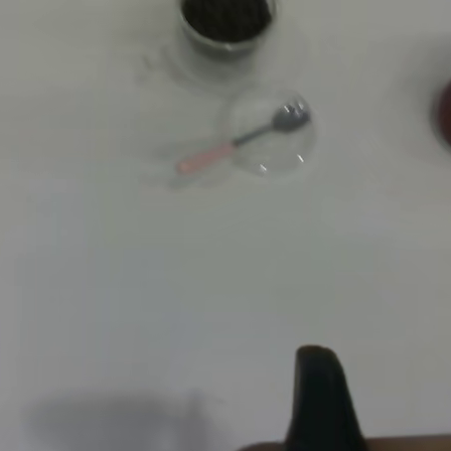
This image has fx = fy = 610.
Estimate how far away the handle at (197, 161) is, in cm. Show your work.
Real size ≈ 5.7 cm
Edges: (177, 170), (235, 147)
Size in the image = √((235 − 177)² + (170 − 147)²) = 62 px
Distance from the camera = focal length × real size ÷ size in the image = 610 × 5.7 ÷ 62 = 56.1 cm
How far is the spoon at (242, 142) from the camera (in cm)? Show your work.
Real size ≈ 12.8 cm
Edges: (188, 173), (307, 107)
Size in the image = √((307 − 188)² + (173 − 107)²) = 136 px
Distance from the camera = focal length × real size ÷ size in the image = 610 × 12.8 ÷ 136 = 57.4 cm
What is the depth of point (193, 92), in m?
0.566
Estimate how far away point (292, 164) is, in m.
0.556
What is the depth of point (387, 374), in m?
0.519
